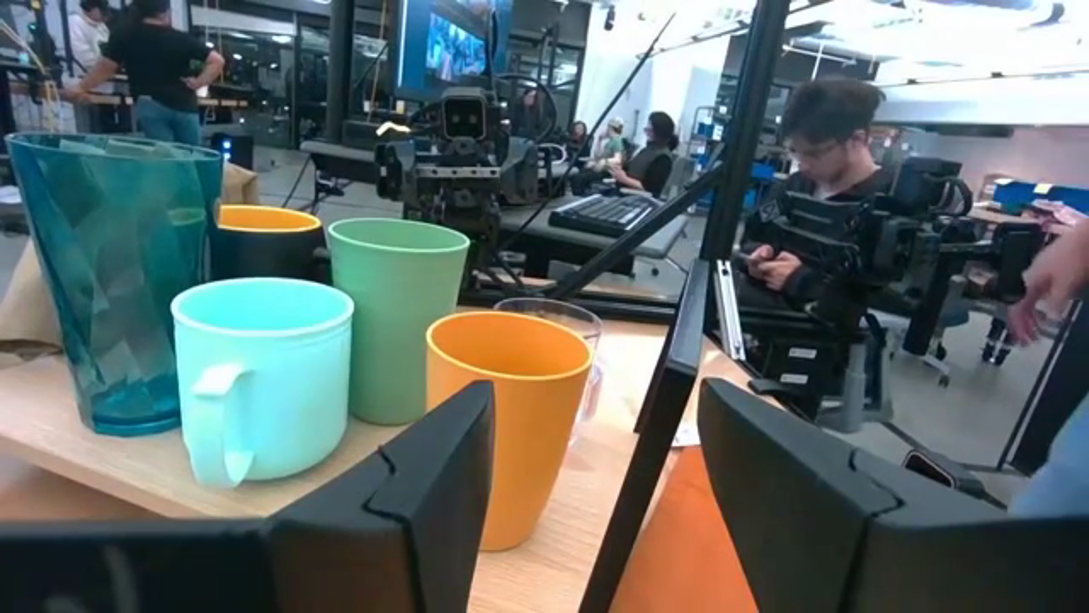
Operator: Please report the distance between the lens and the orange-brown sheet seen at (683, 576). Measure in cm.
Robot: The depth is 32.7 centimetres.
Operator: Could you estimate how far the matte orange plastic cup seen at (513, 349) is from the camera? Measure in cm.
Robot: Close to 29.9 centimetres.
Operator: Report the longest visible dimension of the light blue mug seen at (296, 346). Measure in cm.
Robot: That's around 11.2 centimetres.
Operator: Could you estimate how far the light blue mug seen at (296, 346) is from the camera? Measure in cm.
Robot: 27.0 centimetres from the camera.
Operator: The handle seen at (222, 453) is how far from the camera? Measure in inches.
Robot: Its depth is about 10.3 inches.
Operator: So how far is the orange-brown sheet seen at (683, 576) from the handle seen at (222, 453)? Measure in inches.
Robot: Roughly 10.3 inches.
